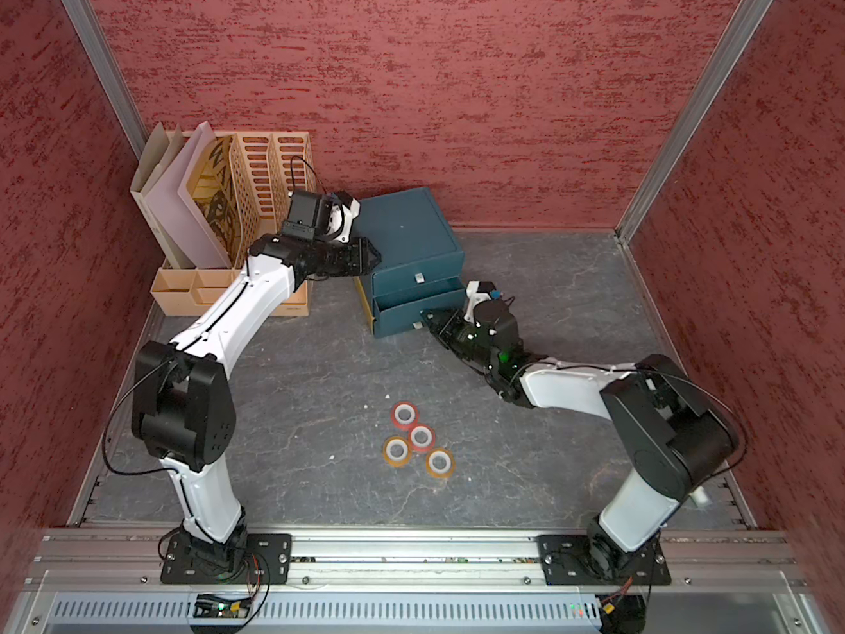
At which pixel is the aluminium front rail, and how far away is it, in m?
(355, 563), 0.767 m
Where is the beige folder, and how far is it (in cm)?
(162, 148), 97.9 cm
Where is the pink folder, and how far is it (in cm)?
(165, 197), 91.2 cm
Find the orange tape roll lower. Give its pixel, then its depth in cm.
(439, 463), 85.9 cm
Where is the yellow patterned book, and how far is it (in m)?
(217, 187), 1.029 m
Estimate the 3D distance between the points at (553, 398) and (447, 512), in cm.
31.4
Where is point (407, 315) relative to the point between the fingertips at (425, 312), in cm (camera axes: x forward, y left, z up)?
-2.1, 3.6, -0.3
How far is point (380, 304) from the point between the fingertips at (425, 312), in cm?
9.3
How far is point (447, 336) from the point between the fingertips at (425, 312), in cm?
10.6
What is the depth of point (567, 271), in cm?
115.9
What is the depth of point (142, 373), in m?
0.48
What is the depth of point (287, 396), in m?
0.94
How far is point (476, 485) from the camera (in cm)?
83.5
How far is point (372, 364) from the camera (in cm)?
98.6
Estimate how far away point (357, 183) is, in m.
1.16
